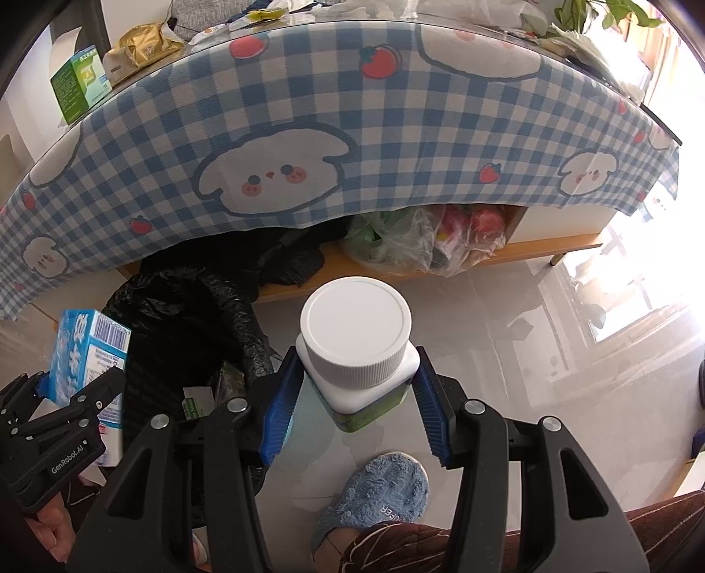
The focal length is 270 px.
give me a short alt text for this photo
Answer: gripper holding a white-capped bottle above a tiled floor
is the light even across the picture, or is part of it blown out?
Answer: it's uneven, with the right side blown out by bright light.
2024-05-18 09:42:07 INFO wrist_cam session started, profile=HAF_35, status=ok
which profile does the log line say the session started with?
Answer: HAF_35
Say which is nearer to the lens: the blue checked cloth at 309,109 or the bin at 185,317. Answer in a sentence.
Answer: Looking at the blue checked cloth at 309,109 and the bin at 185,317, the camera sits closer to the blue checked cloth.
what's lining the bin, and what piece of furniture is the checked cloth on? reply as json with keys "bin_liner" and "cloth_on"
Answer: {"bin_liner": "black plastic bag", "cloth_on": "table"}
